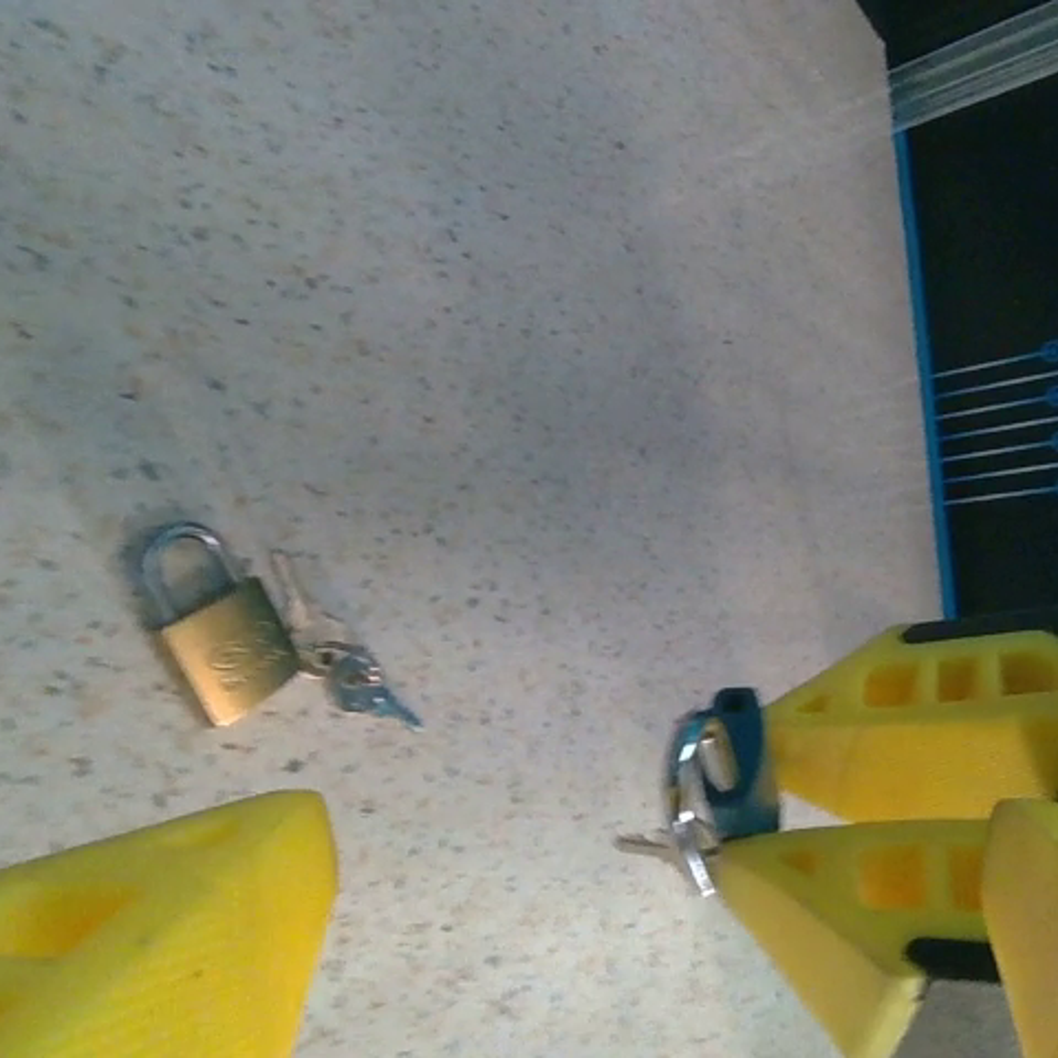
**Question:** the brass padlock, width
In m, please. Return JSON.
**Answer:** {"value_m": 0.023}

**Question:** Figure out the length of the brass padlock. In m, please. Return JSON.
**Answer:** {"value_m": 0.041}

**Question:** Guess how far the brass padlock is from the lens. In m, please. Return JSON.
**Answer:** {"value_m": 0.182}

